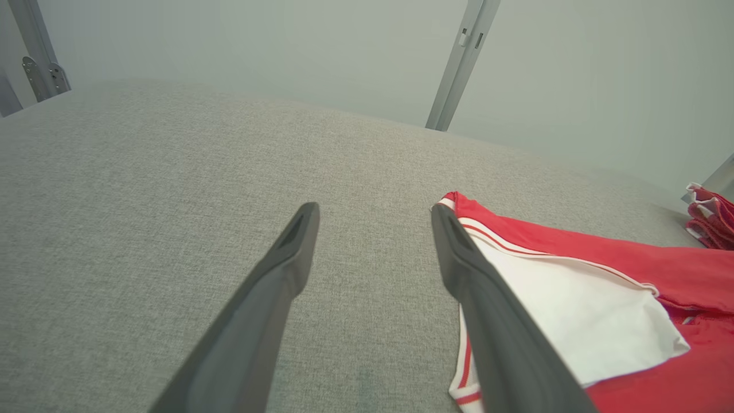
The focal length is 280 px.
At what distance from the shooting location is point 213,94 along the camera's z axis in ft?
1.277

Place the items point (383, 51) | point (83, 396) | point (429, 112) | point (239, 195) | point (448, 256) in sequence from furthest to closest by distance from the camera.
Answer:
point (429, 112), point (383, 51), point (239, 195), point (83, 396), point (448, 256)

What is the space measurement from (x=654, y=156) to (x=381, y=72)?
94.4 centimetres

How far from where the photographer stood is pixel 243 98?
397 mm

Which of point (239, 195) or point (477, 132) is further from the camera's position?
point (477, 132)

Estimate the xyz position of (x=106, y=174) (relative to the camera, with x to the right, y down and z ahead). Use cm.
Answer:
(-21.8, -1.9, 22.6)

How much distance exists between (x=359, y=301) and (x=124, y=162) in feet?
0.788

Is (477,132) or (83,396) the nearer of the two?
(83,396)

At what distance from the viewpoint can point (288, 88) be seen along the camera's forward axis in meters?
0.724

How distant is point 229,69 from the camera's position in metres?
0.693

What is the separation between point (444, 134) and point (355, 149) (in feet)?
0.632

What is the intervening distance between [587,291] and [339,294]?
0.194 m

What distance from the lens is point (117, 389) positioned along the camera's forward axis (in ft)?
0.430

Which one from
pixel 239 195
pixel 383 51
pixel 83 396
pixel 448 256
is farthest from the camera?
pixel 383 51

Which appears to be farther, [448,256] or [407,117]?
[407,117]

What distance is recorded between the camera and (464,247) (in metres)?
0.084

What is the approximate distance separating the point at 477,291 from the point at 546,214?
29.7 centimetres

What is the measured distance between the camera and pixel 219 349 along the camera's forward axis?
56mm

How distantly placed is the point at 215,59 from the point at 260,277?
2.579 feet

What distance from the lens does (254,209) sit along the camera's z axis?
0.228m

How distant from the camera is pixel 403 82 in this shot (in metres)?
0.724

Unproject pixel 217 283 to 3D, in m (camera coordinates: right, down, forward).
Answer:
(-0.096, 0.056, 0.178)

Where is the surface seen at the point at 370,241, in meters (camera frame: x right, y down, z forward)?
(0.003, 0.037, 0.228)
